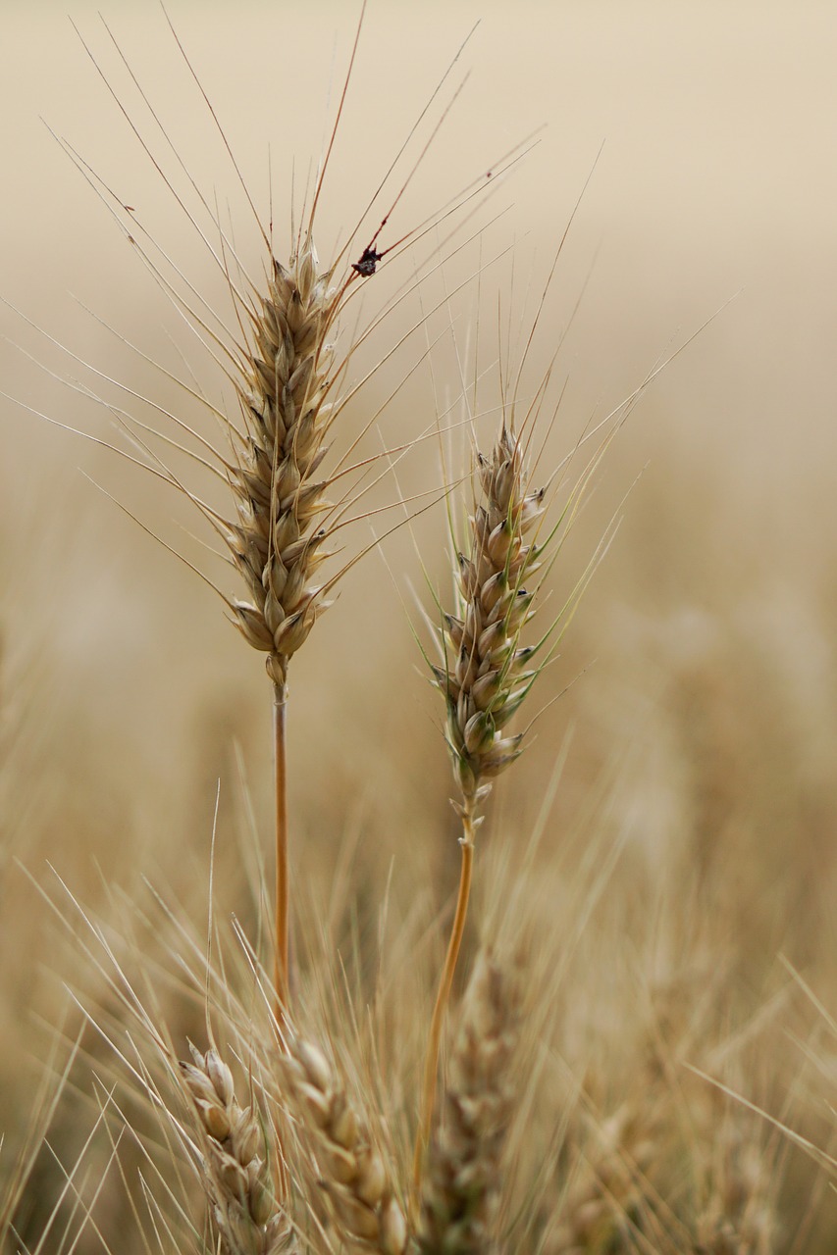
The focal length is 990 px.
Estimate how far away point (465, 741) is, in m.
0.209
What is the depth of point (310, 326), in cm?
20.4
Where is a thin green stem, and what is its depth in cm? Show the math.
Pixel: (442, 1003)
Edges: (415, 1222), (471, 811)
Apparent span = sqrt((471 - 415)^2 + (1222 - 811)^2) = 415 px
Actual span ≈ 8.6 cm
Distance from the camera = focal length * actual span / apparent span = 990 * 8.6 / 415 = 20.5 cm
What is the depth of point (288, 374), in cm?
20.4
